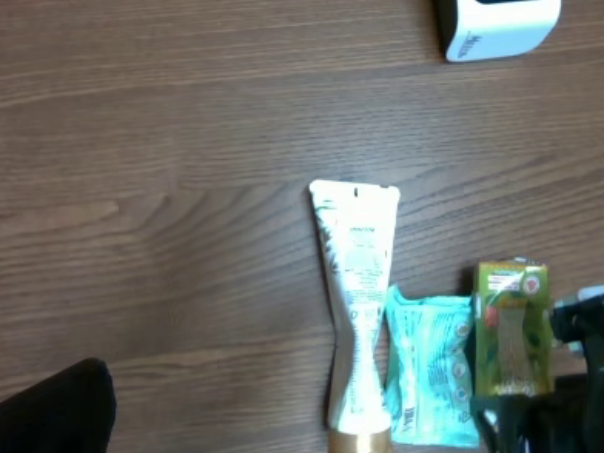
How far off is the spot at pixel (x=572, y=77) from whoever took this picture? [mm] It's about 427 mm away.
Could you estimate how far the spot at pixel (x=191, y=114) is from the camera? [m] The depth is 0.417 m.
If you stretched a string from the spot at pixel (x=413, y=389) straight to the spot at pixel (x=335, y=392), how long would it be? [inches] roughly 2.4 in
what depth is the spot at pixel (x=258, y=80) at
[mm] I'd estimate 420 mm.
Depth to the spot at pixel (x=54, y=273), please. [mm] It's 407 mm away.
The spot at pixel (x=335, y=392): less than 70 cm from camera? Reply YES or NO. YES
